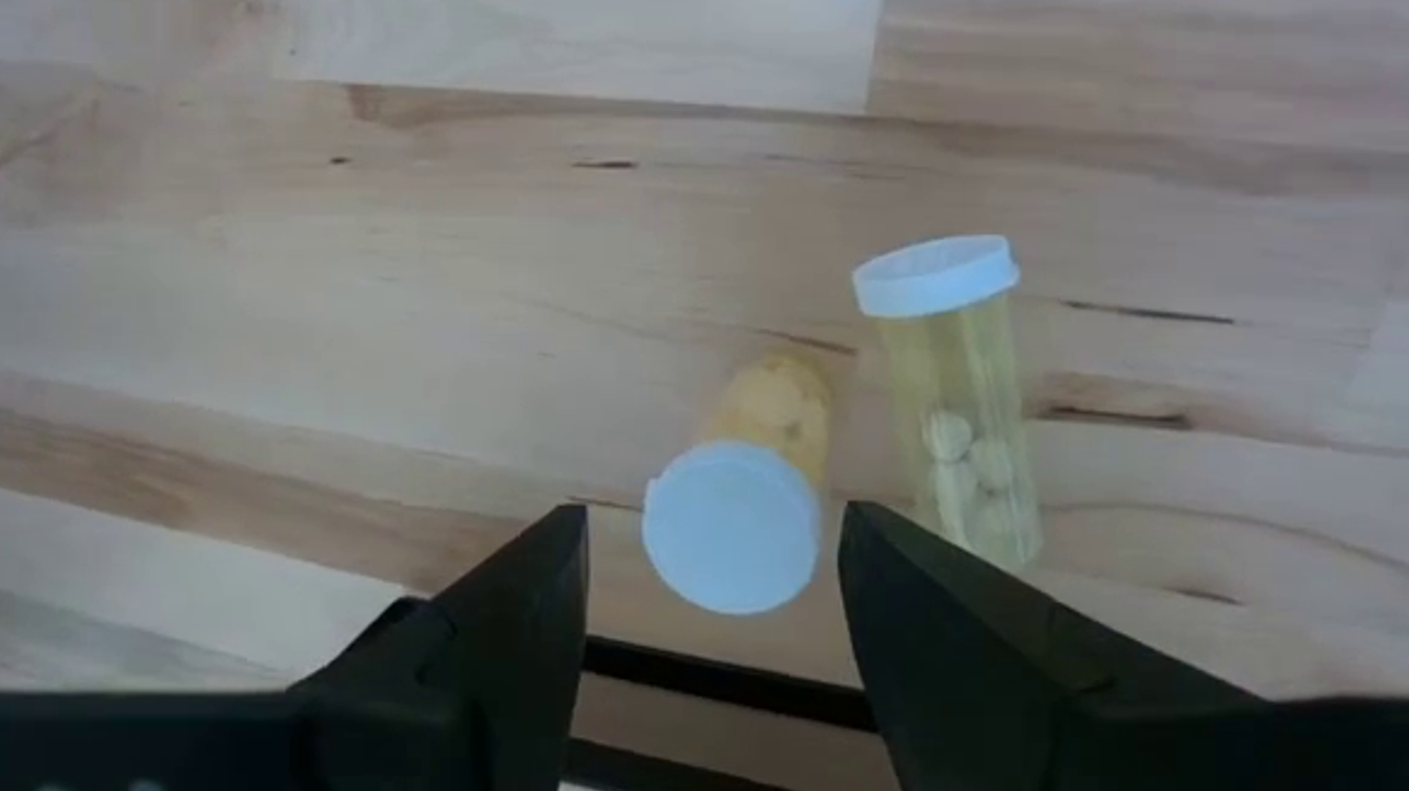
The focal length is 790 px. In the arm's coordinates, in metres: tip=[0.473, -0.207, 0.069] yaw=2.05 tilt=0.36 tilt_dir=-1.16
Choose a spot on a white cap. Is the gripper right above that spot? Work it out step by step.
White cap: pixel (727, 499)
Where the gripper would land: (730, 512)
Error right in the image ≈ -0.001 m
Error up in the image ≈ 0.002 m
Image right, in the arm's axes = (cos(yaw), sin(yaw)) = (cos(2.05), sin(2.05)) = (-0.461, 0.887)
Image up, in the arm's axes = (-sin(yaw), cos(yaw)) = (-0.887, -0.461)
Move = error right × image right + error up × image up = -0.001 × (-0.461, 0.887) + 0.002 × (-0.887, -0.461) = (-0.001, -0.002) m
Goal = tip + move = (0.473, -0.207) + (-0.001, -0.002) = (0.472, -0.209) m
Distance to move = √((-0.001)² + (-0.002)²) = 0.002 m
Lined up (within 0.02 m)? 0.002 < 0.02, so yes
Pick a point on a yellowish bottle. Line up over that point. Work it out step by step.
Yellowish bottle: pixel (933, 289)
Where the gripper would land: (730, 512)
Error right in the image ≈ 0.024 m
Error up in the image ≈ 0.028 m
Image right, in the arm's axes = (cos(yaw), sin(yaw)) = (cos(2.05), sin(2.05)) = (-0.461, 0.887)
Image up, in the arm's axes = (-sin(yaw), cos(yaw)) = (-0.887, -0.461)
Move = error right × image right + error up × image up = 0.024 × (-0.461, 0.887) + 0.028 × (-0.887, -0.461) = (-0.036, 0.008) m
Goal = tip + move = (0.473, -0.207) + (-0.036, 0.008) = (0.437, -0.199) m
Distance to move = √((-0.036)² + 0.008²) = 0.037 m
Lined up before moving (within 0.02 m)? 0.037 ≥ 0.02, so no
